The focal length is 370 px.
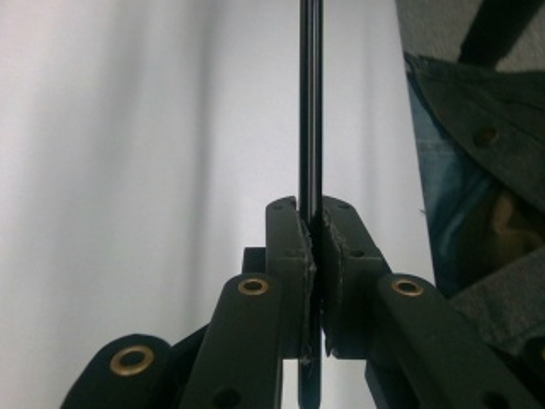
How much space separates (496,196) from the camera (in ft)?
0.905

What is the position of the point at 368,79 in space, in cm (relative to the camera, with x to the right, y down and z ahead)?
(5.8, -7.6, 22.3)

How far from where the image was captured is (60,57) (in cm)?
21.3

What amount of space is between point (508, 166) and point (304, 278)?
0.841 ft

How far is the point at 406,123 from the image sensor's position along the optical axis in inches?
8.46

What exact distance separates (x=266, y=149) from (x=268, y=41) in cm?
7.3

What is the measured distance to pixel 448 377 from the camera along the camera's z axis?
0.051 metres

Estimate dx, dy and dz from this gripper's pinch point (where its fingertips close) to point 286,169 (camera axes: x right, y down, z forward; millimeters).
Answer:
(-3, -25, 89)

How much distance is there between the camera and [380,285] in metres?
0.073

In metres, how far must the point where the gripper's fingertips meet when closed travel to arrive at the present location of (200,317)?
0.091

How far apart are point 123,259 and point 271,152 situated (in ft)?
0.311

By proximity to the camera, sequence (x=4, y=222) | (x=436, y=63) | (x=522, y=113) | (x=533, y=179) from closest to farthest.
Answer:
(x=4, y=222), (x=533, y=179), (x=522, y=113), (x=436, y=63)

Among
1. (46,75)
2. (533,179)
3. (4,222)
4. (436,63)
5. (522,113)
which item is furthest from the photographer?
(436,63)

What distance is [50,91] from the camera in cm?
20.6

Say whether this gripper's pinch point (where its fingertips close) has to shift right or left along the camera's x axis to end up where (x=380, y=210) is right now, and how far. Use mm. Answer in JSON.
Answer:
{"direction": "right", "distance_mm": 47}

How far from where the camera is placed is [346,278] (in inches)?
3.09

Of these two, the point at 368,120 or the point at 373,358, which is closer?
the point at 373,358

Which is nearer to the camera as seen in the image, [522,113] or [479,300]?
[479,300]

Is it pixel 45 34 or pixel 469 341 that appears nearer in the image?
pixel 469 341

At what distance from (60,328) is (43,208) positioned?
2.37 inches

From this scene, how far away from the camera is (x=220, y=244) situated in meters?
0.187

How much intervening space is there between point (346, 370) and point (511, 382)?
0.441ft

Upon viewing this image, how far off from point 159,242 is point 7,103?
11.8 centimetres

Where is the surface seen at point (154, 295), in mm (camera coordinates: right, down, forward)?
(-57, 44, 177)

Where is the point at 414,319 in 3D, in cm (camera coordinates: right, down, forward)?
(2.4, 2.0, 6.3)

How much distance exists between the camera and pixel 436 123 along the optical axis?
1.026 ft

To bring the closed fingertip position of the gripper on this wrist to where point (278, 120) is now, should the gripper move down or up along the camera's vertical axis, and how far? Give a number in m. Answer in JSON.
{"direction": "up", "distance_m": 0.054}
